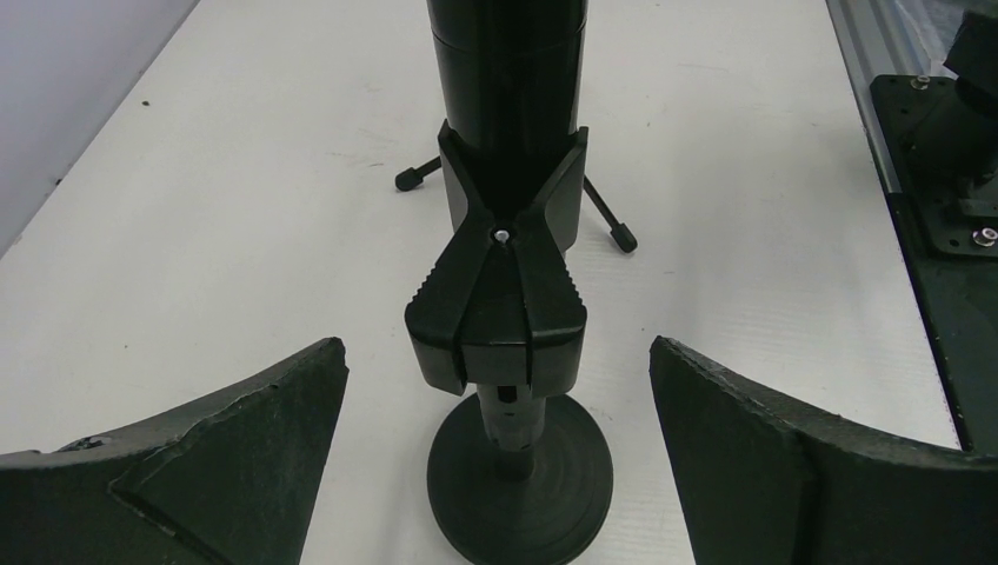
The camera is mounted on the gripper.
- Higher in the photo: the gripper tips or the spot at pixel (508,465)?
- the gripper tips
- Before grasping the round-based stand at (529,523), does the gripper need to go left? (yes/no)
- no
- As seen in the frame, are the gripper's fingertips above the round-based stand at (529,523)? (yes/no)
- yes
